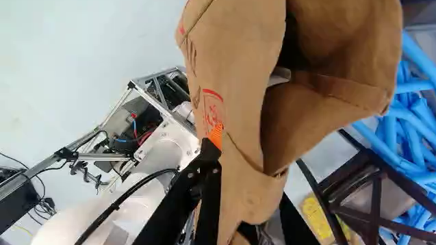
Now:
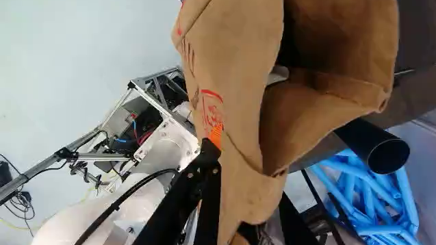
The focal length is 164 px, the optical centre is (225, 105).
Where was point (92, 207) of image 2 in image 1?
moved
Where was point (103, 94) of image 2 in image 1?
[111, 74]
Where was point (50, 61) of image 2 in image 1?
[55, 49]
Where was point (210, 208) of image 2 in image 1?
on the gripper
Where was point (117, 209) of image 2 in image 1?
moved
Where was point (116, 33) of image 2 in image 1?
[115, 5]
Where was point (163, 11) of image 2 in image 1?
out of view
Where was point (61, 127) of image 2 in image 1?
[74, 118]
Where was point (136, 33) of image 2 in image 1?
[134, 0]
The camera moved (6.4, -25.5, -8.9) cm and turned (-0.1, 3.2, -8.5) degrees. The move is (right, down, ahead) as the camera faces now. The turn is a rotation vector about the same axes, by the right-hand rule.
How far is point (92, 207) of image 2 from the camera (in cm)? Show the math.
In image 1: it moved, so can't triangulate
Estimated depth ≈ 31.7 cm
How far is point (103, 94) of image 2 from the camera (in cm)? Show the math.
In image 1: (111, 74)
Lens distortion: small
Corrected for the turn = (111, 74) rotated by (0.1, -3.2, 8.5) degrees = (103, 55)
Shift in y = 55 - 94 = -39 px
Pixels from centre = 55 - 105 = -50 px
Depth = (focal length · move down - pixels from centre · move ahead) / shift = (164 · (-25.5) - (-50) · (-8.9)) / (-39) = (-4182 - 445) / (-39) = -4627 / (-39) = 118.6 cm
